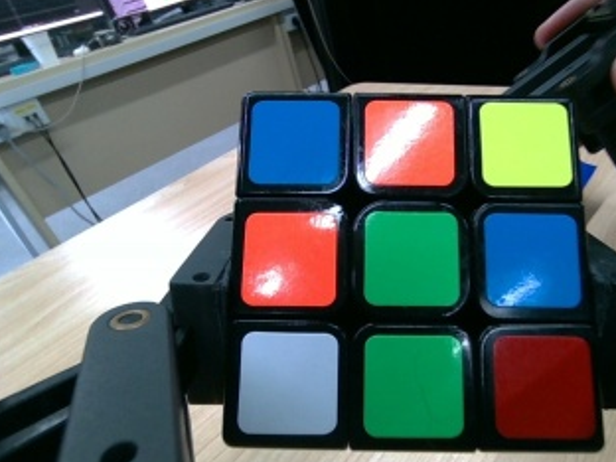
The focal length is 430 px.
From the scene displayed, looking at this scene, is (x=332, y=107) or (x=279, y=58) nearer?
(x=332, y=107)

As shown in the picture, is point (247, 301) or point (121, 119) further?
point (121, 119)

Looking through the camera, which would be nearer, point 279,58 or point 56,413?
point 56,413

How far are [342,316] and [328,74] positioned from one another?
1597 millimetres

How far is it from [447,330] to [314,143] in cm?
4.0

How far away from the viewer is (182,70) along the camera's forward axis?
5.296ft

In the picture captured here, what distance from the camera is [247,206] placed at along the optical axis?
0.254 feet

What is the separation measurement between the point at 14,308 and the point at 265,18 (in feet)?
5.535

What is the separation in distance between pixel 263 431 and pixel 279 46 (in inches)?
77.69

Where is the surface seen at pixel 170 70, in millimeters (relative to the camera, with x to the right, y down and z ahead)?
(-490, -580, 1587)

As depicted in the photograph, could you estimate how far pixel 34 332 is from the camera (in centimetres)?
35.0

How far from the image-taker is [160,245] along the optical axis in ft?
1.359

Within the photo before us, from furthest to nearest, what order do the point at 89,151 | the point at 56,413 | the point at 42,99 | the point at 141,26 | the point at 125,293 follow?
the point at 141,26 → the point at 89,151 → the point at 42,99 → the point at 125,293 → the point at 56,413

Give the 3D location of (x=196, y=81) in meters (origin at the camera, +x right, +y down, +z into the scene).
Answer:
(-0.417, -0.564, 1.658)

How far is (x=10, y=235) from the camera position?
2317 mm

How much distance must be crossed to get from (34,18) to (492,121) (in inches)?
79.95

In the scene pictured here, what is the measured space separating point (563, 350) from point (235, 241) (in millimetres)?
59

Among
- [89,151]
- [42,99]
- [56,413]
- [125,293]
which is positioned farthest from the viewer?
[89,151]

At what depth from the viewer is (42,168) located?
55.87 inches

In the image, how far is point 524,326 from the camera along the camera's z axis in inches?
2.72

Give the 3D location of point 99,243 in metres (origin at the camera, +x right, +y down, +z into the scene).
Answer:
(-0.209, 0.013, 0.451)

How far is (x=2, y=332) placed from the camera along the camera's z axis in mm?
361

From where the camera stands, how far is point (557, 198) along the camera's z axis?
0.233 feet
